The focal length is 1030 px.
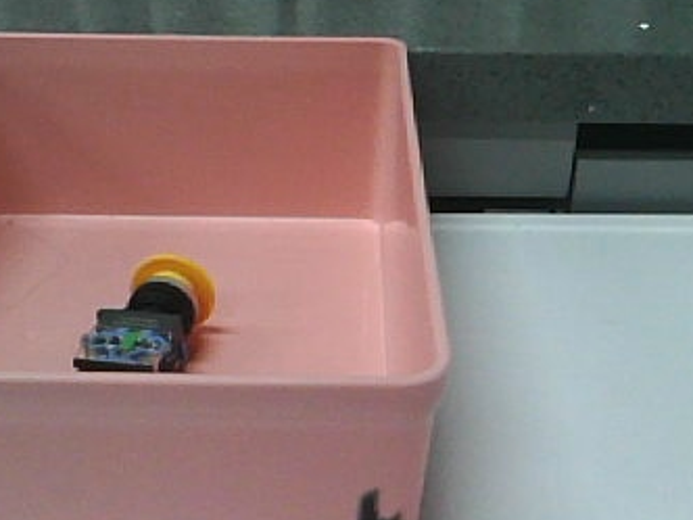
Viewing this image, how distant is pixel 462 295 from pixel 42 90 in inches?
9.52

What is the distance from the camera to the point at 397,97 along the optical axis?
1.658 ft

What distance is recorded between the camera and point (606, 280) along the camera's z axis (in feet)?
1.709

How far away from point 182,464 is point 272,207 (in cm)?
30.5

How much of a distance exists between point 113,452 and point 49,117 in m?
0.314

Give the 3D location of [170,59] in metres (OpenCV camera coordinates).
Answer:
(-0.091, -0.103, 0.537)

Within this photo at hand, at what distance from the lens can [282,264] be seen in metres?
0.528

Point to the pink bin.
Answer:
(405, 207)

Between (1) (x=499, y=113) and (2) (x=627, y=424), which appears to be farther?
(1) (x=499, y=113)

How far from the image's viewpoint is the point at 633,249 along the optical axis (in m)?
0.550

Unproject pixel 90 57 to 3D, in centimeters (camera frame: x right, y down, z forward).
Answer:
(-13.1, -10.3, 53.6)

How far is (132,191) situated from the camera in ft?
1.863

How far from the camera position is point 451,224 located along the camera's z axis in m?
0.574

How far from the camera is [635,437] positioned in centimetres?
40.9

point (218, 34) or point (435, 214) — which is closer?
point (218, 34)

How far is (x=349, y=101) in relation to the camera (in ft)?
1.786

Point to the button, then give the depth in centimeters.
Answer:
(151, 314), 42.4 centimeters

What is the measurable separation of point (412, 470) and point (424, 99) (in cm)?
31.9

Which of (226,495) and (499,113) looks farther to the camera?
(499,113)
